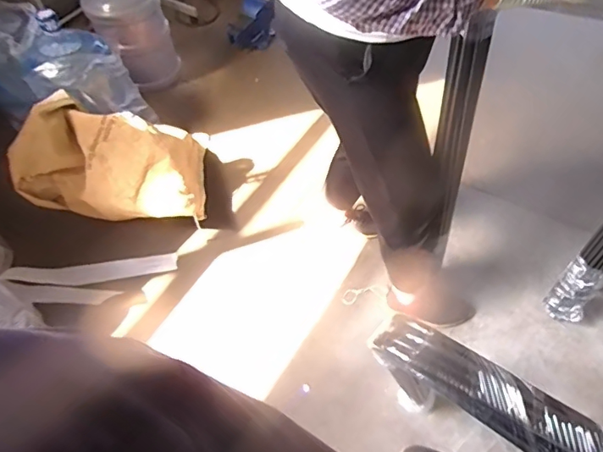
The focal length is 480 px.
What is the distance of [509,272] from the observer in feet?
4.933

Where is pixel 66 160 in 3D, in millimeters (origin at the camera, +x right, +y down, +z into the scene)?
(-693, -195, 1623)

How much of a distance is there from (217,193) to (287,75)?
0.680 metres

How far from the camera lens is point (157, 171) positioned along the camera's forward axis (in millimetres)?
1595

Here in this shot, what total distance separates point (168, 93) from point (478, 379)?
1.919 metres

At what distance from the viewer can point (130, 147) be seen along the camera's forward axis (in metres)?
1.600

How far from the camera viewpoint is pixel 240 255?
1.663m

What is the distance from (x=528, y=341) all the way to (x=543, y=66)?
1008mm

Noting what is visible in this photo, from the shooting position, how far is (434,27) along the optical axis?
0.639 m

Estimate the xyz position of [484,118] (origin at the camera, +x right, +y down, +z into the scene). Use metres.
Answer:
(0.703, -0.416, 1.785)

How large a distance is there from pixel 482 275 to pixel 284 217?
2.308 feet

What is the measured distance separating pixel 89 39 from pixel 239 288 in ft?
2.996

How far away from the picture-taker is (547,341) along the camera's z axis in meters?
1.349

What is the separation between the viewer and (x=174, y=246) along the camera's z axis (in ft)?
5.478

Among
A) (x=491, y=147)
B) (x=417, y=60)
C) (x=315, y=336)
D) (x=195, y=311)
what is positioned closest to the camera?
(x=417, y=60)

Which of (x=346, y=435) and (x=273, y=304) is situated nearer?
(x=346, y=435)

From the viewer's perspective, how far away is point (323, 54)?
86.4 cm

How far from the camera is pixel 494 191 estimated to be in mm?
1618

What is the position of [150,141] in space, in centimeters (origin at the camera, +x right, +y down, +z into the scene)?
(-45.7, -26.1, 163.0)

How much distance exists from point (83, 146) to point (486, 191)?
1280 millimetres

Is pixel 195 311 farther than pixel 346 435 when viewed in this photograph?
Yes

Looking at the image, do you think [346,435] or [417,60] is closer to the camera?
[417,60]

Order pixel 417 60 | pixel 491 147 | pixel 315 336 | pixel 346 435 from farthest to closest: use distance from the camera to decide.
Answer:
pixel 491 147
pixel 315 336
pixel 346 435
pixel 417 60
